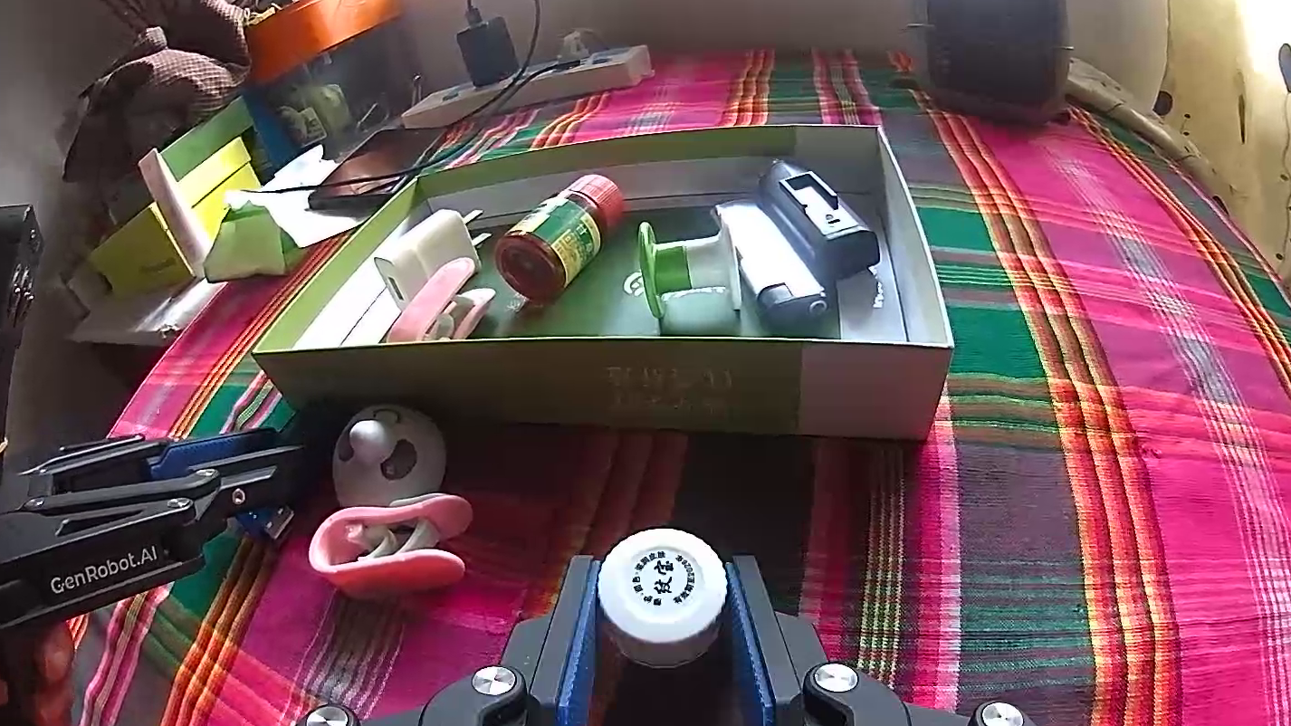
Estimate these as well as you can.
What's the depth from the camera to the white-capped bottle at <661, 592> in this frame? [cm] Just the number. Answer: 10.9
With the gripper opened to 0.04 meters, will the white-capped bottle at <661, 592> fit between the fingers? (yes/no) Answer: yes
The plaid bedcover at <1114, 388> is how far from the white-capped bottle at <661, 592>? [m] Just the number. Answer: 0.161
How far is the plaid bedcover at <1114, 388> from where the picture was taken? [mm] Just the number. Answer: 138
